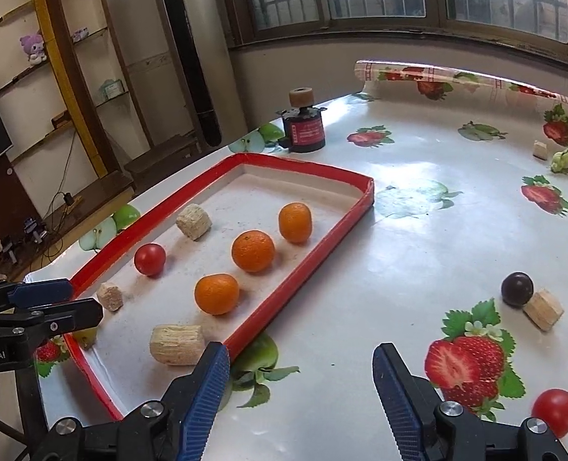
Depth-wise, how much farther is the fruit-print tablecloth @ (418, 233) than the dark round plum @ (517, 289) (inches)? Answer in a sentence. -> The distance from the camera to the fruit-print tablecloth @ (418, 233) exceeds that to the dark round plum @ (517, 289) by 3.7 inches.
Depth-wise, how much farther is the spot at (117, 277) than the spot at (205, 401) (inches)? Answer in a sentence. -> The distance from the camera to the spot at (117, 277) exceeds that to the spot at (205, 401) by 8.7 inches.
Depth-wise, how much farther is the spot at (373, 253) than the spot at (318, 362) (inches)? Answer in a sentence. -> The distance from the camera to the spot at (373, 253) exceeds that to the spot at (318, 362) by 2.7 inches.
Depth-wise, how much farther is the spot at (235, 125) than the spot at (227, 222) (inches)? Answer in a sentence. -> The distance from the camera to the spot at (235, 125) exceeds that to the spot at (227, 222) by 67.6 inches.
